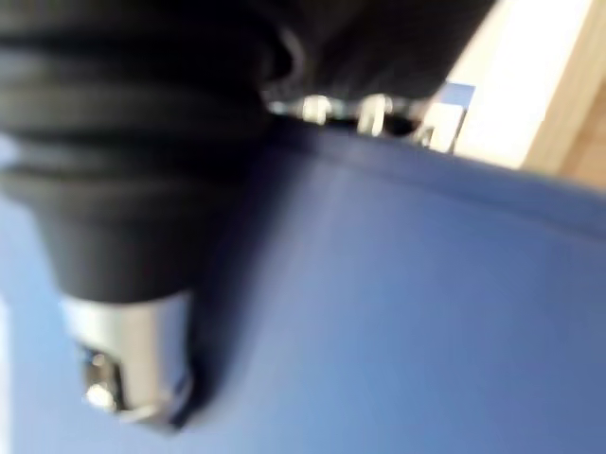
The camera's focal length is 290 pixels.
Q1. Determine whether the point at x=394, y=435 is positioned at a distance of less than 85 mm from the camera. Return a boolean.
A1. False

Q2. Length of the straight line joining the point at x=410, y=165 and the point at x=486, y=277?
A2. 38 mm.

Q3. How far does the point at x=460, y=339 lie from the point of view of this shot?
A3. 81 mm.

